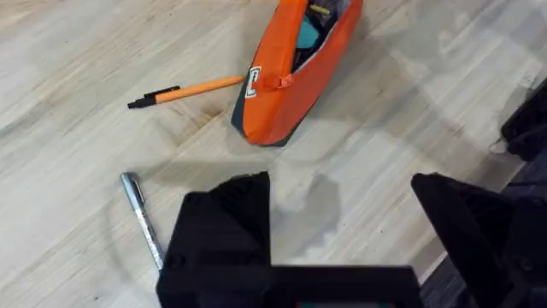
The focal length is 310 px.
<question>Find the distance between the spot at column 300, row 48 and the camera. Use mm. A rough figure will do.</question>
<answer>400 mm</answer>
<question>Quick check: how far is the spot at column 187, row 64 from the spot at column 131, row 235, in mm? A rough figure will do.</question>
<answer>219 mm</answer>
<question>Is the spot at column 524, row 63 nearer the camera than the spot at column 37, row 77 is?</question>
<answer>nope</answer>
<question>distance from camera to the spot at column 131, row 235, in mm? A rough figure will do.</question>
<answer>363 mm</answer>
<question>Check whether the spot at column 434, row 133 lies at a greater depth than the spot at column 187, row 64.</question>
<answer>yep</answer>
